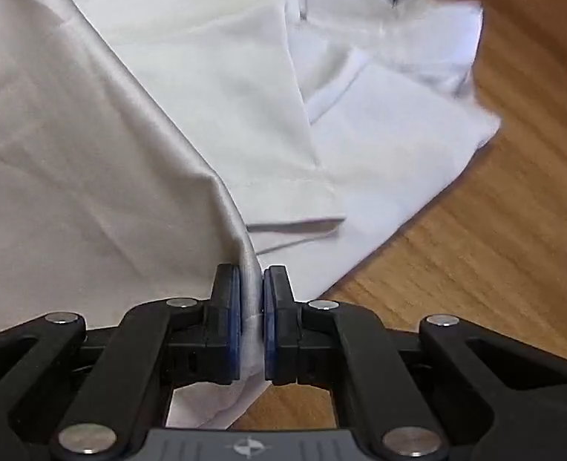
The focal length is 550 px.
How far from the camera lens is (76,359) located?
0.082 metres

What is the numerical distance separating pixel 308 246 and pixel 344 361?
19.3cm

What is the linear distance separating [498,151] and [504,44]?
9.5 centimetres

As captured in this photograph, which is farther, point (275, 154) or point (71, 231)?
point (275, 154)

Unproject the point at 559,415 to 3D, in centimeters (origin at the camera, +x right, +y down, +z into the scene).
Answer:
(3.5, 2.5, 6.2)

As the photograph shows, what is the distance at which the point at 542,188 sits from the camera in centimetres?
32.3

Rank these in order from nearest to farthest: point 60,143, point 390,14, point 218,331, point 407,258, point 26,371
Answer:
point 26,371 < point 218,331 < point 60,143 < point 407,258 < point 390,14

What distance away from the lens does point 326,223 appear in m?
0.280

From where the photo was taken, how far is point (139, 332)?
85mm

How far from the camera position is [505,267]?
0.974ft

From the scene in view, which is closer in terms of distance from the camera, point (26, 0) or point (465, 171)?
point (26, 0)

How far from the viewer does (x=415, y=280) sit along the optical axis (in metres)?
0.281

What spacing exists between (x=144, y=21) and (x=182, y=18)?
0.023 m

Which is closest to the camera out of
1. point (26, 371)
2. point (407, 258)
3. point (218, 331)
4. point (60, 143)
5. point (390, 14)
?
point (26, 371)

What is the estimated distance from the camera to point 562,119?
35.1 cm

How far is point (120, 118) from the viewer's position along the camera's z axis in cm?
16.5

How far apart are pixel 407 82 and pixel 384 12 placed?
0.058 meters

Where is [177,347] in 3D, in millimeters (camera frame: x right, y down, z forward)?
(-17, 20, 89)

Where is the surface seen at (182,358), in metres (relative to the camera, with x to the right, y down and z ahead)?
(-0.016, 0.021, 0.090)

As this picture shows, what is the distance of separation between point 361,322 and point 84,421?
0.048 metres

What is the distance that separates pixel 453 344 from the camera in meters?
0.081

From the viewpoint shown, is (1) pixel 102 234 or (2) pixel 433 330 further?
(1) pixel 102 234

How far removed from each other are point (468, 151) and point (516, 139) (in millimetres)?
45
